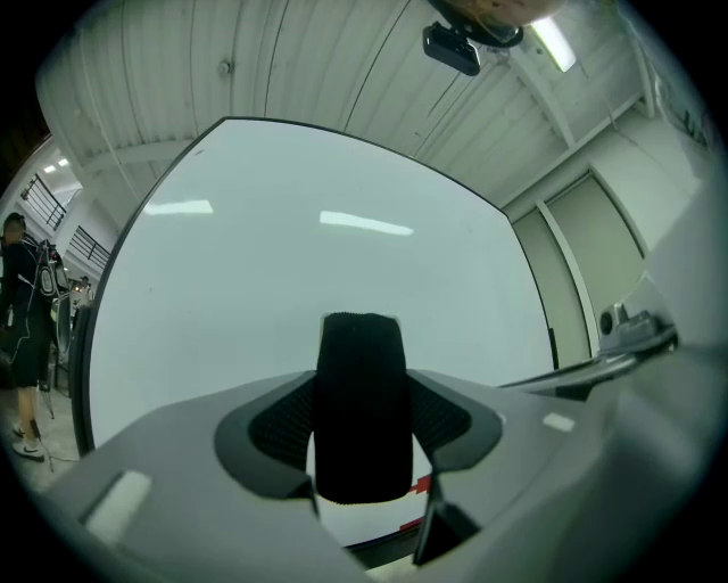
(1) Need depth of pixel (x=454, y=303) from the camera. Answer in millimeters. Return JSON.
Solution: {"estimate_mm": 292}
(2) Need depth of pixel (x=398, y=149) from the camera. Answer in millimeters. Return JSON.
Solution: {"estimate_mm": 1299}
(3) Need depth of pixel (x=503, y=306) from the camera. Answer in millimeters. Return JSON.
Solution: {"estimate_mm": 355}
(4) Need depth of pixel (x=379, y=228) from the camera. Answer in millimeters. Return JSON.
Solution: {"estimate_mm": 288}
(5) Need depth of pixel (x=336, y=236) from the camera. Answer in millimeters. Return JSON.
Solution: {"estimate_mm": 250}
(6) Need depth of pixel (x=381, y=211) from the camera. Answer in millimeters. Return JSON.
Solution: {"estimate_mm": 307}
